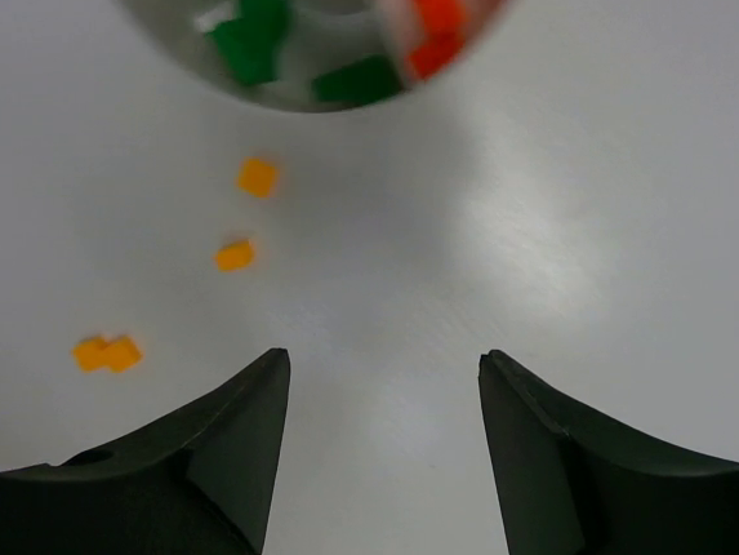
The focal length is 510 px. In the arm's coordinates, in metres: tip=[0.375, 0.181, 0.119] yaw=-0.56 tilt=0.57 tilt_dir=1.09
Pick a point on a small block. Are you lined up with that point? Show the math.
Small block: at (258, 173)
Going straight down, the gripper lands at: (396, 258)
Gap right in the picture ~ -0.070 m
Gap up in the picture ~ 0.044 m
Picture right, in the arm's axes = (cos(yaw), sin(yaw)) = (cos(-0.56), sin(-0.56)) = (0.847, -0.531)
Picture up, in the arm's axes = (-sin(yaw), cos(yaw)) = (0.531, 0.847)
Move = gap right * picture right + gap up * picture up = -0.070 * (0.847, -0.531) + 0.044 * (0.531, 0.847) = (-0.036, 0.074) m
Goal = tip + move = (0.375, 0.181) + (-0.036, 0.074) = (0.339, 0.255) m
Distance to move = sqrt((-0.036)**2 + 0.074**2) = 0.082 m
Lined up (within 0.02 m)? 0.082 >= 0.02, so no
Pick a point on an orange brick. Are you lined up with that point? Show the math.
Orange brick: at (89, 354)
Going straight down, the gripper lands at: (396, 258)
Gap right in the picture ~ -0.179 m
Gap up in the picture ~ -0.059 m
Picture right, in the arm's axes = (cos(yaw), sin(yaw)) = (cos(-0.56), sin(-0.56)) = (0.847, -0.531)
Picture up, in the arm's axes = (-sin(yaw), cos(yaw)) = (0.531, 0.847)
Move = gap right * picture right + gap up * picture up = -0.179 * (0.847, -0.531) + (-0.059) * (0.531, 0.847) = (-0.183, 0.045) m
Goal = tip + move = (0.375, 0.181) + (-0.183, 0.045) = (0.192, 0.226) m
Distance to move = sqrt((-0.183)**2 + 0.045**2) = 0.188 m
Lined up (within 0.02 m)? 0.188 >= 0.02, so no
